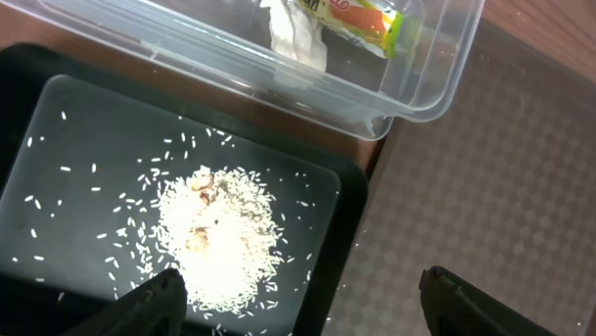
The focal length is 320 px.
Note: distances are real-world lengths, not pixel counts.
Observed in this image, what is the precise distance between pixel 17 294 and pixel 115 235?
0.080 metres

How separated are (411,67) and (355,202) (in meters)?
0.121

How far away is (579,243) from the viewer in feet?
1.054

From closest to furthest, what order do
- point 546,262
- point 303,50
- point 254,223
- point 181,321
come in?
point 181,321, point 303,50, point 254,223, point 546,262

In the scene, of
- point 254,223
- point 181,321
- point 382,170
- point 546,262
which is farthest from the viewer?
point 546,262

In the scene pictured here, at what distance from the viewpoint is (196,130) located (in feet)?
0.854

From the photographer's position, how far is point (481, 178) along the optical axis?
0.303 metres

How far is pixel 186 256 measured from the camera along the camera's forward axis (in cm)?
25.7

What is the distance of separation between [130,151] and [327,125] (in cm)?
16.1

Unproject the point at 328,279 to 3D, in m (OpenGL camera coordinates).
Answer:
(0.025, -0.093, -0.264)

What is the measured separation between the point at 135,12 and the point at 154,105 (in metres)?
0.076

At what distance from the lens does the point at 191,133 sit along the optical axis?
260 millimetres

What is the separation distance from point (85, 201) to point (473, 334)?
0.271 meters

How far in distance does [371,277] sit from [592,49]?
329 millimetres

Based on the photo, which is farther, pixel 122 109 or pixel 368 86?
pixel 368 86

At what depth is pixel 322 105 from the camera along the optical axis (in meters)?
0.272

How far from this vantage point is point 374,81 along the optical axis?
0.915 feet

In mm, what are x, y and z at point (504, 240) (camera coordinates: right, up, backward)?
(203, -71, -307)

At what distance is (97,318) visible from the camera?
0.063 m

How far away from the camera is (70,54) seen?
0.804 feet

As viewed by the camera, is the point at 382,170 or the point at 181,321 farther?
the point at 382,170

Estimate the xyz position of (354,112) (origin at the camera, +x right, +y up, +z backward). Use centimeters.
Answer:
(4.9, 4.8, -27.7)

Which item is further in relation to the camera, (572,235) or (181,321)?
(572,235)
